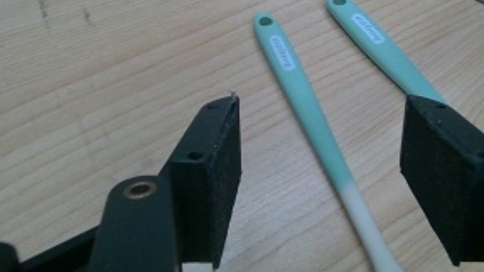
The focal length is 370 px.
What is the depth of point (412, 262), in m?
0.15
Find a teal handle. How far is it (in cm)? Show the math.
Location: (363, 31)
Edges: (373, 62), (394, 41)
Apparent size = √((394 - 373)² + (62 - 41)²) = 30 px
True size ≈ 1.6 cm
Depth = focal length · true size / apparent size = 370 · 1.6 / 30 = 19.7 cm
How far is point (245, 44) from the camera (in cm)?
20.5
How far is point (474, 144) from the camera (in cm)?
7.6
